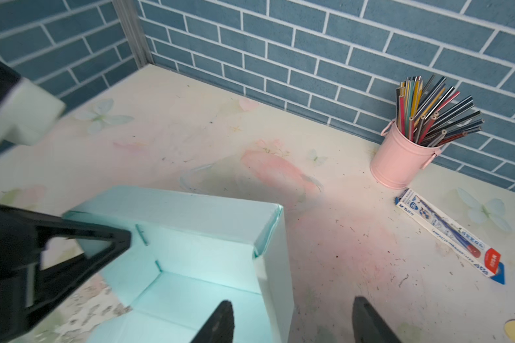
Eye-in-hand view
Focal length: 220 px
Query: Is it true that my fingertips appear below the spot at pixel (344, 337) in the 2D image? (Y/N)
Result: N
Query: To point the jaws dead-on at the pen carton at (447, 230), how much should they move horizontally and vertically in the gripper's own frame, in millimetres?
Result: Right by 295 millimetres, down by 170 millimetres
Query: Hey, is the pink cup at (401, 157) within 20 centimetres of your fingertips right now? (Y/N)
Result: N
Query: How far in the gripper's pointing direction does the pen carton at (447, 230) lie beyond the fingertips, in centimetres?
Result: ~26.6 centimetres
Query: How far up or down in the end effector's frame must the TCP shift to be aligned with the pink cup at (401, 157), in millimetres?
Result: Down by 57 millimetres
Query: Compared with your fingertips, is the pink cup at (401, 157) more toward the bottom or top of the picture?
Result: Top
